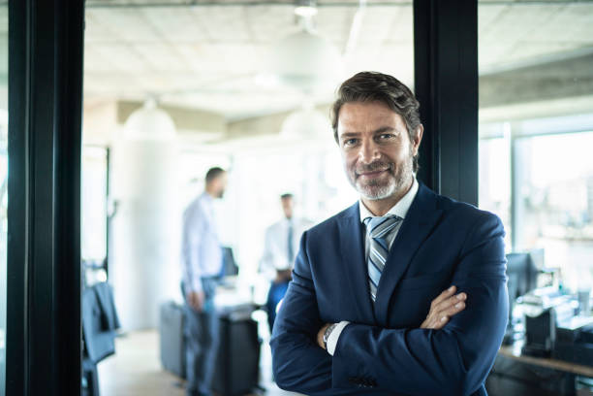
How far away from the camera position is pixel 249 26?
4129mm

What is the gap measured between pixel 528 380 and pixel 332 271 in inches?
52.3

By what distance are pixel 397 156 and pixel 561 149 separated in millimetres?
1058

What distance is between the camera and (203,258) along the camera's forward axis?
4.21 metres

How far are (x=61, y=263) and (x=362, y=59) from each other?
407 centimetres

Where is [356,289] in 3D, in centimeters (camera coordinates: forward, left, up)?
(141, -17, -27)

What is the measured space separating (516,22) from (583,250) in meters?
1.13

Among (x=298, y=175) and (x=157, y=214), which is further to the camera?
(x=298, y=175)

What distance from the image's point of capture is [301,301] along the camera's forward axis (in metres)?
1.50

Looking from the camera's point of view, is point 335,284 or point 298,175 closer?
point 335,284

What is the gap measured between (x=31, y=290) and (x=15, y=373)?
0.28 meters

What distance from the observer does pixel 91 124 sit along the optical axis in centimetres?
756

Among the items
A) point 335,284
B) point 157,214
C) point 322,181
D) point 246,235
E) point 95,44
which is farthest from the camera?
point 246,235

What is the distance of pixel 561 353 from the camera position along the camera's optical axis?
84.5 inches

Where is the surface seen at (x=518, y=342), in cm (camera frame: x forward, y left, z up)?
(262, -120, -78)

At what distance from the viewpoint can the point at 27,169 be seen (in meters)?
1.64

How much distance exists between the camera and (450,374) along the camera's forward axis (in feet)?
3.88

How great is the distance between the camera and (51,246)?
1.63 meters

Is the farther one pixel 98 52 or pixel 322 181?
pixel 322 181

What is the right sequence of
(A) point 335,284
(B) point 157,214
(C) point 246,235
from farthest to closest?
(C) point 246,235
(B) point 157,214
(A) point 335,284

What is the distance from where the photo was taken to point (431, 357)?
120cm

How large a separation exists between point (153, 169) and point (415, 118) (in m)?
6.51

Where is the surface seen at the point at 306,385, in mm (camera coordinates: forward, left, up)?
(1371, -29, -532)
